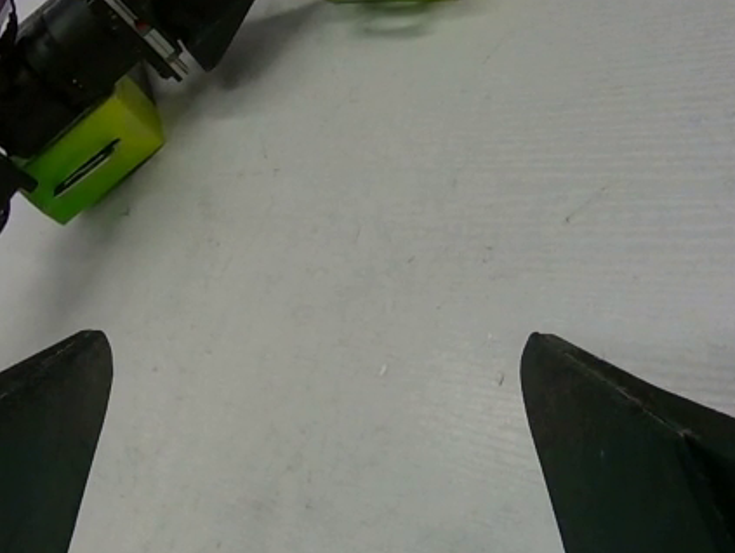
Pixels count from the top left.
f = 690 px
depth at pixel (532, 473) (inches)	10
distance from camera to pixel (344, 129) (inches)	14
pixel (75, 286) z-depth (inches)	18
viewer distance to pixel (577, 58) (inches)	12
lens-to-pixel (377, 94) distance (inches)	14
